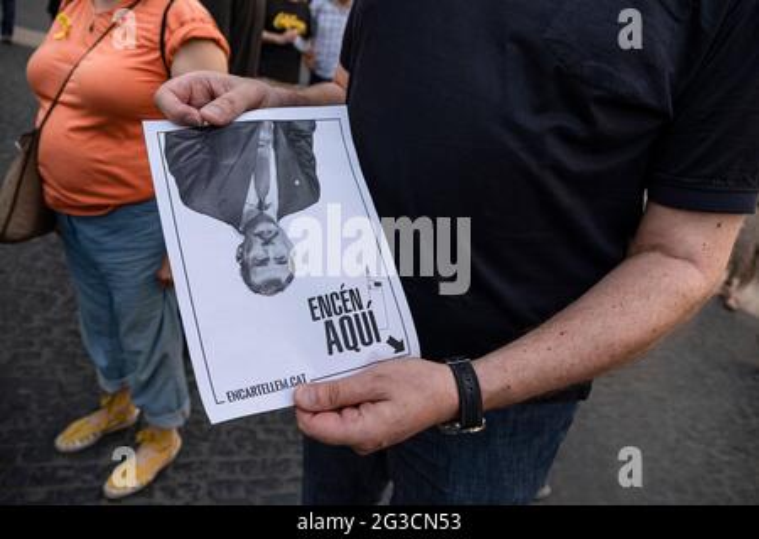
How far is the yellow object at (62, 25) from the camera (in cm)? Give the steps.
Endpoints: (63, 13), (57, 39)
Physical span ≈ 8.2 cm
Apparent span = √((63 − 57)² + (39 − 13)²) = 27 px
Focal length ≈ 650 px
Distance from the camera = focal length × physical span ÷ apparent span = 650 × 8.2 ÷ 27 = 197.4 cm
